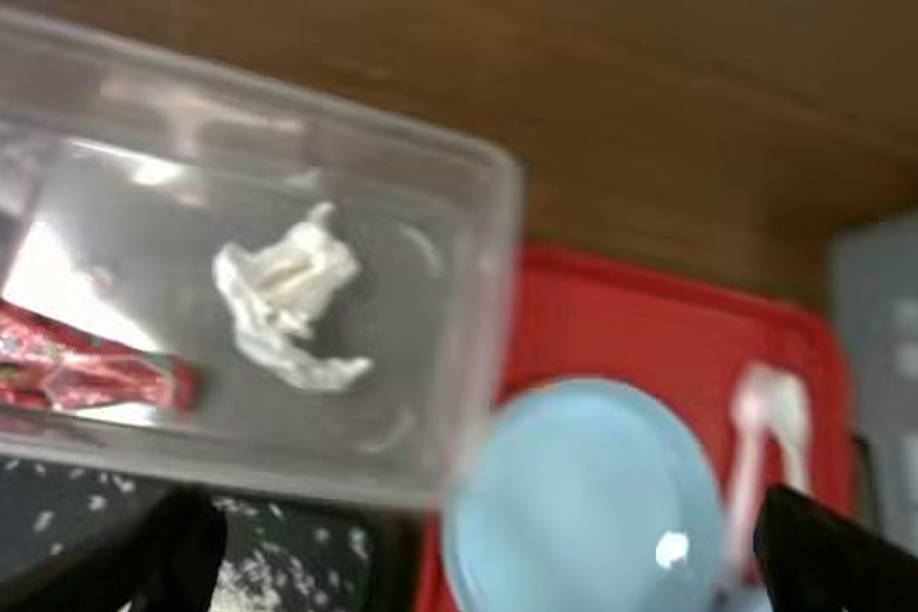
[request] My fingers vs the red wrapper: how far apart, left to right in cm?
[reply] 25.3 left
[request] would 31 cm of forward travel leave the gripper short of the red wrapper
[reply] nope
